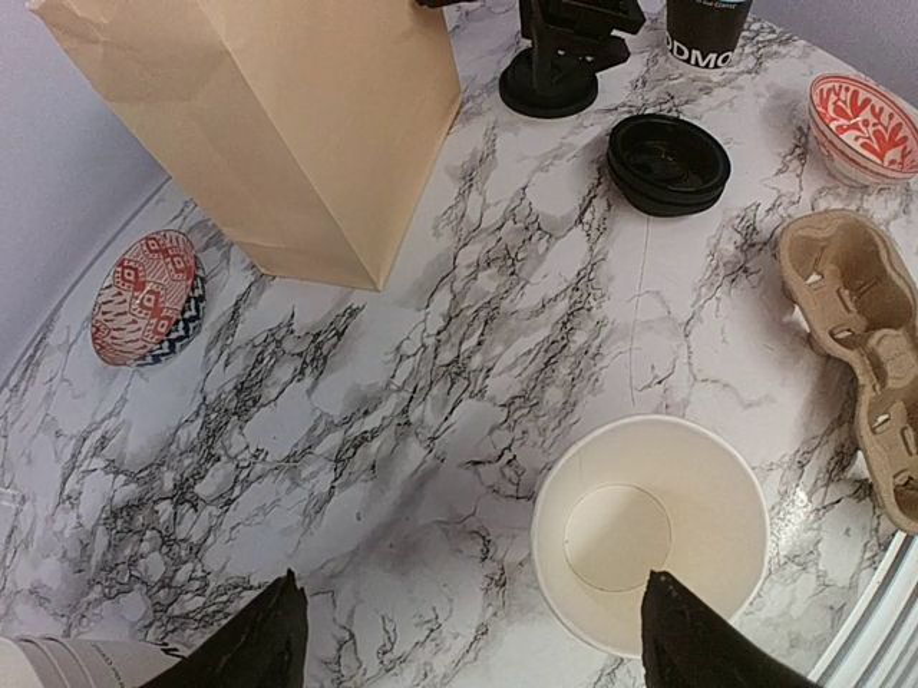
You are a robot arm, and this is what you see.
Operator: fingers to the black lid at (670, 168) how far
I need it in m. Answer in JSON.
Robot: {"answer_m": 0.323}
